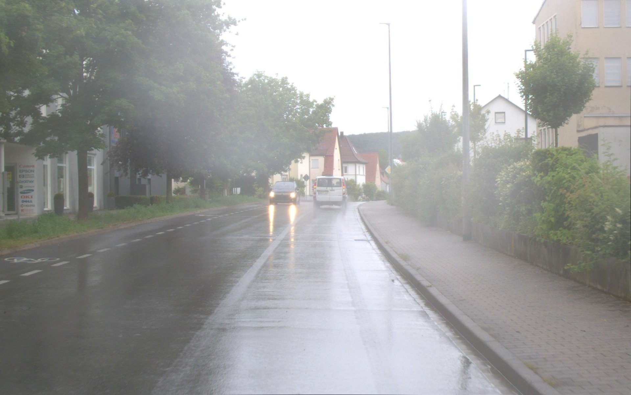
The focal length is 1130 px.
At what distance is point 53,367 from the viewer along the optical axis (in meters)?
9.13

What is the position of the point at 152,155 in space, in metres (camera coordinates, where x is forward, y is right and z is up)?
(52.63, -7.50, 1.77)

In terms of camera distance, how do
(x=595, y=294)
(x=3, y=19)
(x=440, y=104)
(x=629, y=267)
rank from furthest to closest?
1. (x=440, y=104)
2. (x=3, y=19)
3. (x=595, y=294)
4. (x=629, y=267)

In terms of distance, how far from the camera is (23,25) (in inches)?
748

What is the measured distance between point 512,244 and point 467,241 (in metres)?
4.98

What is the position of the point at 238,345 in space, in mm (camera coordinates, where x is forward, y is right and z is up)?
(10364, -694, -1383)

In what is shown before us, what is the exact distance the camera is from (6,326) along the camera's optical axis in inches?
450

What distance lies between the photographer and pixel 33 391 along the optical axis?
811cm

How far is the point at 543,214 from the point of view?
19.3 m

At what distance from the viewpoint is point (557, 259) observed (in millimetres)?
16771

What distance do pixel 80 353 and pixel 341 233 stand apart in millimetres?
52758

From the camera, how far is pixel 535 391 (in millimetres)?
7943

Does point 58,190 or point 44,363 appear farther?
point 58,190

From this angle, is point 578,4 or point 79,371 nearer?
point 79,371

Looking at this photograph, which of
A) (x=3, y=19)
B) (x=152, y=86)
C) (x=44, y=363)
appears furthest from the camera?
(x=152, y=86)

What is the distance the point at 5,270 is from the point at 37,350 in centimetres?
915

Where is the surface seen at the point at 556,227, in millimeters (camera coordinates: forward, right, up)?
(15989, 3459, -486)

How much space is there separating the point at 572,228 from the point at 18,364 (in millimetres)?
9078

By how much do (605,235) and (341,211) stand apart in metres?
48.5

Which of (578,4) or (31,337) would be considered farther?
(578,4)

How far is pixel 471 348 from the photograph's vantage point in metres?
10.5

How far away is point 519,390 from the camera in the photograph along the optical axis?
8469 mm

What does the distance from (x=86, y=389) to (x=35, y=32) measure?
1200cm
